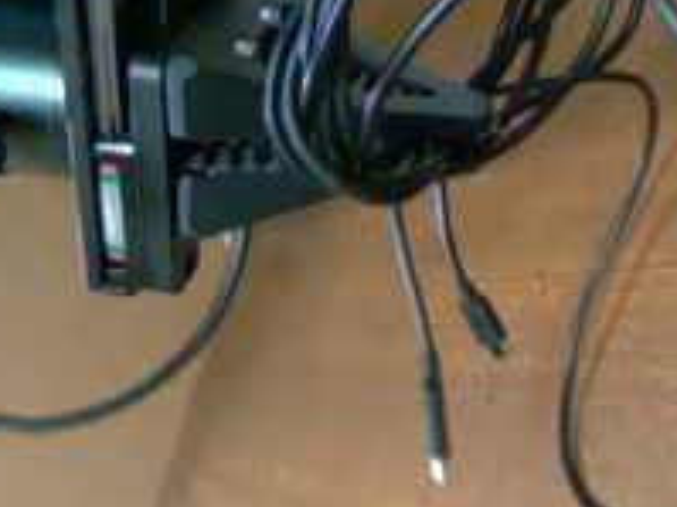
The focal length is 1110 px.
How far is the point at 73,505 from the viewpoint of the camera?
94.8 centimetres

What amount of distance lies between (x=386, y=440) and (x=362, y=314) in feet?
0.345

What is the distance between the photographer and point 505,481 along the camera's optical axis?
415mm

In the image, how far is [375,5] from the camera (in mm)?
813

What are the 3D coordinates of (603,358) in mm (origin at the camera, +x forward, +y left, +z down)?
(381, -90, 35)

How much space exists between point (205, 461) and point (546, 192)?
43.9 cm

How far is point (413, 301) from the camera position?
0.547 m

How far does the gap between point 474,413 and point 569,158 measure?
11.0cm

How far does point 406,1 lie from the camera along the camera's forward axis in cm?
74.8

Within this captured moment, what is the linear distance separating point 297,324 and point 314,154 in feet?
1.564

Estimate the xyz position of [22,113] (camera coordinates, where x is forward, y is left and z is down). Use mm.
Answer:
(282, 82, -36)

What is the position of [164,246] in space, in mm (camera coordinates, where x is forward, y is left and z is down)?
(285, 45, -2)

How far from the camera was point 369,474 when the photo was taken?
532 millimetres

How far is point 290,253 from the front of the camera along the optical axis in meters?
0.800

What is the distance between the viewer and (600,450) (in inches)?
14.34

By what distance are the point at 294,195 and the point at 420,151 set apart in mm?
34

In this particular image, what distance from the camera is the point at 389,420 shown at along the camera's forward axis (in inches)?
20.96
